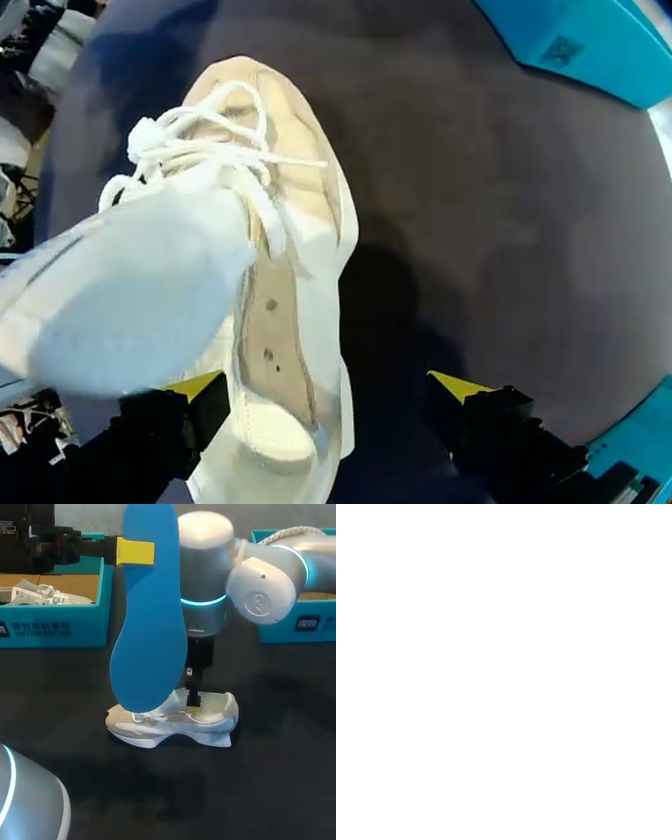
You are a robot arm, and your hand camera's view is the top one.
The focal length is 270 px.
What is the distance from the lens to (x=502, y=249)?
17.1 cm

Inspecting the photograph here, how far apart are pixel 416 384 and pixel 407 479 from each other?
0.10m

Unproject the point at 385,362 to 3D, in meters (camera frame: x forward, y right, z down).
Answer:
(0.173, 0.034, 0.075)

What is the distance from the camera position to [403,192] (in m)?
0.18

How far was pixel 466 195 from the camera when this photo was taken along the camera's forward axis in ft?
0.57

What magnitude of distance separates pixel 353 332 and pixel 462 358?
8.2 centimetres

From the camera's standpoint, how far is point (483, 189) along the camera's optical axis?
0.17 metres

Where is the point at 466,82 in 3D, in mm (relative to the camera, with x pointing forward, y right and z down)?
(181, 110, -146)

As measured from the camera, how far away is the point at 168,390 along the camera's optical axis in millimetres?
70

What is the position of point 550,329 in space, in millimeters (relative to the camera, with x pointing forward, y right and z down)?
(163, 173, 57)

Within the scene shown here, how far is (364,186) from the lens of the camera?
7.11 inches

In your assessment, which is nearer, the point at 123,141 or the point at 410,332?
the point at 410,332

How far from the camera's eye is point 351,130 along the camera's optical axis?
0.18 meters

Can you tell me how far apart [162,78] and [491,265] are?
1.162 ft

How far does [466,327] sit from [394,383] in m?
0.06

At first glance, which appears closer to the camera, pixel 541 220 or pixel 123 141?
pixel 541 220

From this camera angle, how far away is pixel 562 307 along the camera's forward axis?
6.42 inches

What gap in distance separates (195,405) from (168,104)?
0.26m

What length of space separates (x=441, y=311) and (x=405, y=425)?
0.295ft

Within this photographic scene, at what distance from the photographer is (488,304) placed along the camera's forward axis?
0.17m
